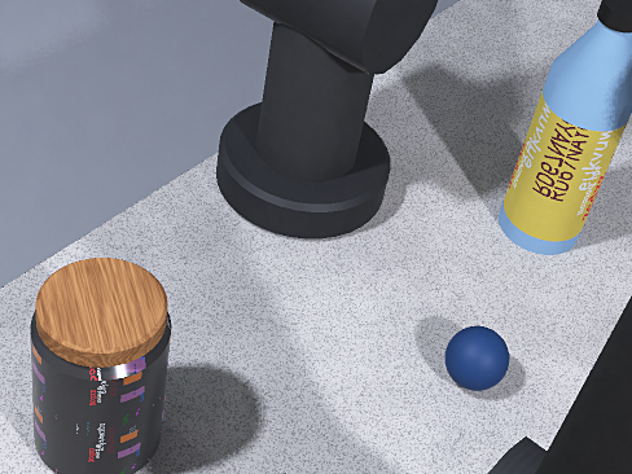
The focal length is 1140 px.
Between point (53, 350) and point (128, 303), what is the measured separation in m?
0.04

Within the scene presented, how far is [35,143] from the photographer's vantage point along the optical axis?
190.8 cm

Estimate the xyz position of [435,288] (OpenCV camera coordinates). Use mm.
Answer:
(87, 37, 820)

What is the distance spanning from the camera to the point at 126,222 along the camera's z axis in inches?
32.36

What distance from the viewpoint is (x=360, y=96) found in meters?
0.79

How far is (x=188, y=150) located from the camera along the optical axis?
6.397 feet

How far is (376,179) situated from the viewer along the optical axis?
0.84 m

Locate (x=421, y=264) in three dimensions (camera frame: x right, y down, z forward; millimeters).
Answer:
(78, 21, 834)

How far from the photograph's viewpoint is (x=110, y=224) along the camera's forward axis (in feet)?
2.68

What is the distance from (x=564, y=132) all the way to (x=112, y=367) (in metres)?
0.36

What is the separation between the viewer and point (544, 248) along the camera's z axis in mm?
856

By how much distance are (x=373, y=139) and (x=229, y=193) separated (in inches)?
4.77

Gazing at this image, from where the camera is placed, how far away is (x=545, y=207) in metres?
0.83

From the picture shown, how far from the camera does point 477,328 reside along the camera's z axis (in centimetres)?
74.2

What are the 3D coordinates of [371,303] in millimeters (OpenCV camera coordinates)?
(39, 47, 800)

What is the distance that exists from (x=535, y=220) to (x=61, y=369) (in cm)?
39.0
